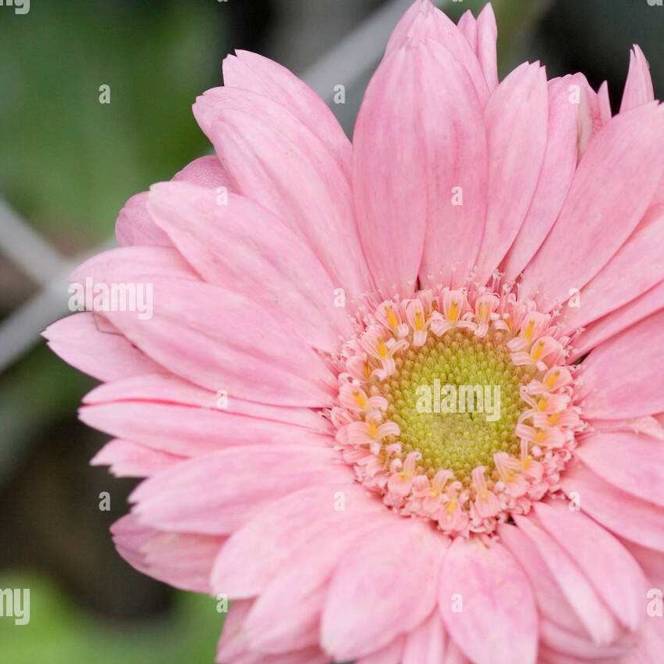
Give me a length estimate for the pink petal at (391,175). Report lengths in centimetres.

about 3.5cm

